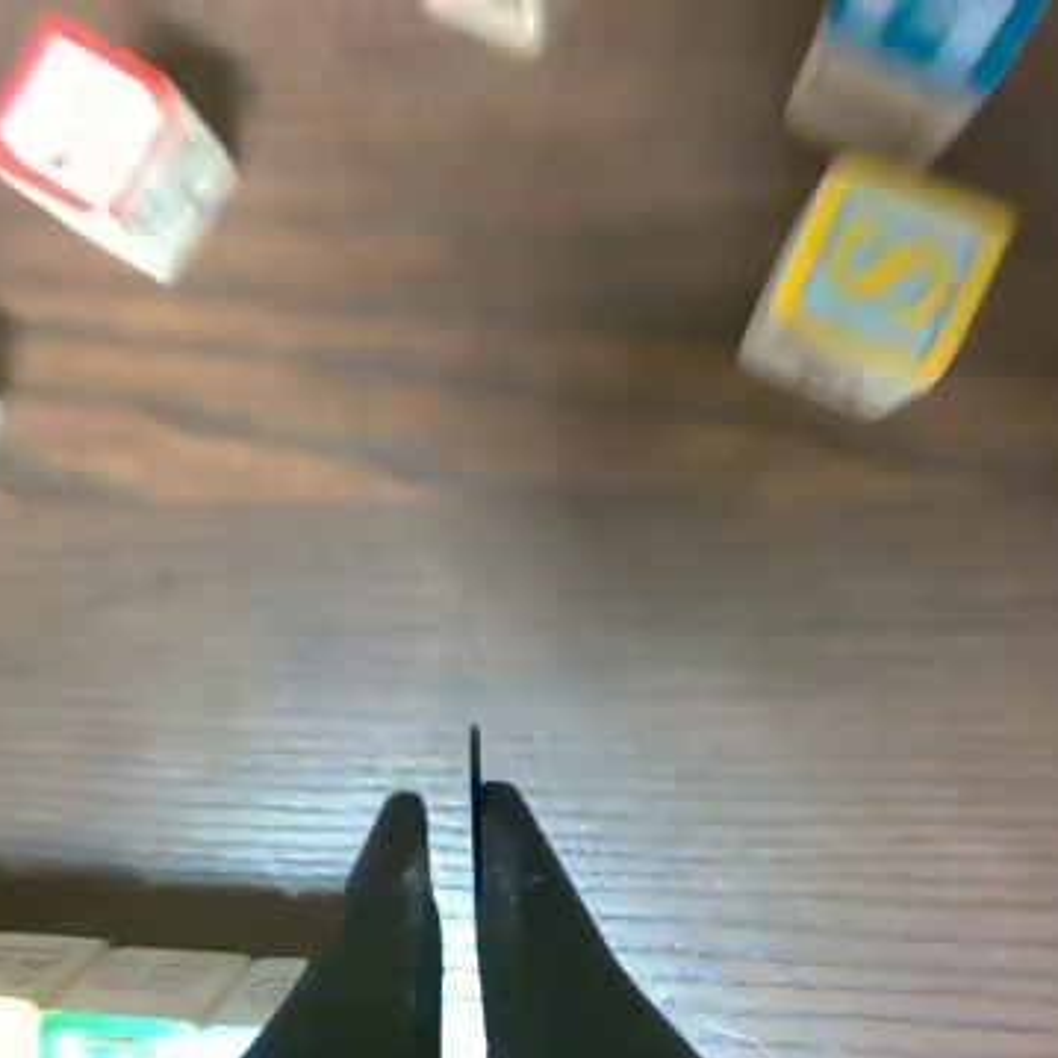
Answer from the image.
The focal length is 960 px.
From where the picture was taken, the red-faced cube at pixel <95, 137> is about 7 inches away.
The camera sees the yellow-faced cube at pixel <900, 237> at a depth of 6 inches.
